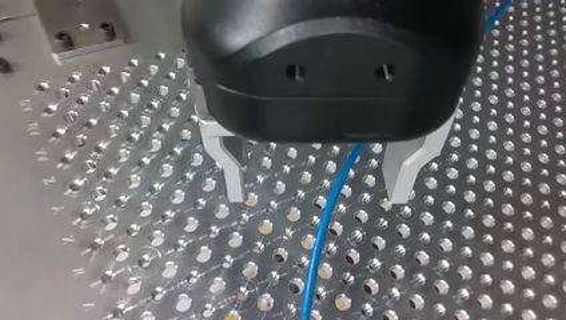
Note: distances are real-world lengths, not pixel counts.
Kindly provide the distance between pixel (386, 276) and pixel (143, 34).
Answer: ~9.6 inches.
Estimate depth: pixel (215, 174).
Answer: ~10.2 inches.
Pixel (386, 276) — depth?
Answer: ~9.7 inches.
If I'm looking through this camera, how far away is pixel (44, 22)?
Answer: ~11.4 inches.
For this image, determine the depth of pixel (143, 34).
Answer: ~12.1 inches.
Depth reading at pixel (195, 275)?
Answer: ~9.0 inches.
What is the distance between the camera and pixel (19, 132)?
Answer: ~9.9 inches.
